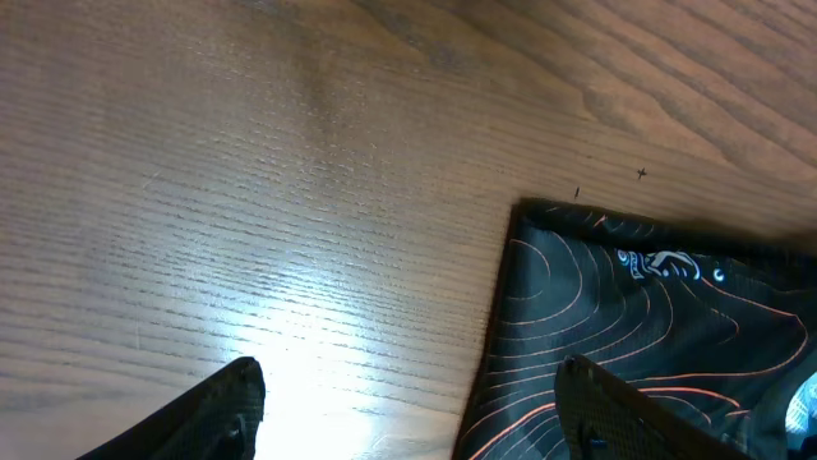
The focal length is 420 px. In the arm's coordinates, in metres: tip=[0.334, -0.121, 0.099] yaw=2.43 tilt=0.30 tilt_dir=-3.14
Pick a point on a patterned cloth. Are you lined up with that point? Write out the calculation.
Patterned cloth: pixel (682, 306)
Going straight down, the gripper lands at: (358, 243)
Gap right in the picture ≈ 0.193 m
Gap up in the picture ≈ -0.049 m
Picture right, in the arm's axes = (cos(yaw), sin(yaw)) = (cos(2.43), sin(2.43)) = (-0.757, 0.653)
Picture up, in the arm's axes = (-sin(yaw), cos(yaw)) = (-0.653, -0.757)
Move = gap right * picture right + gap up * picture up = 0.193 * (-0.757, 0.653) + (-0.049) * (-0.653, -0.757) = (-0.114, 0.163) m
Goal = tip + move = (0.334, -0.121) + (-0.114, 0.163) = (0.220, 0.042) m
Distance to move = sqrt((-0.114)^2 + 0.163^2) = 0.199 m
Lined up (within 0.02 m)? 0.199 >= 0.02, so no
